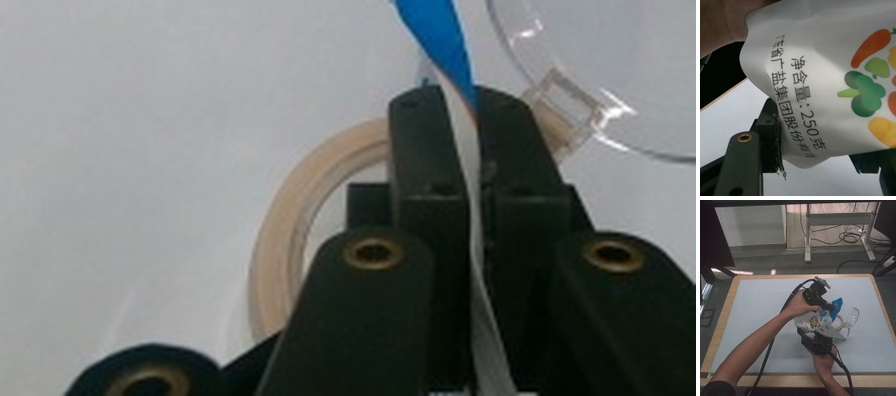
Q: What depth does the camera see the point at (11, 351) at, in inches? Tell me briefly.
A: 8.7 inches, roughly.
Q: The point at (286, 358) is it farther from camera than the point at (288, 34)? True or false?
A: False.
Q: Say the depth of the point at (324, 181). Report lengths in inches. Tell me briefly.
A: Estimated at 6.3 inches.
Q: Estimate depth: the point at (256, 116). Report lengths in inches. Tell me briefly.
A: The point at (256, 116) sits about 10.4 inches away.
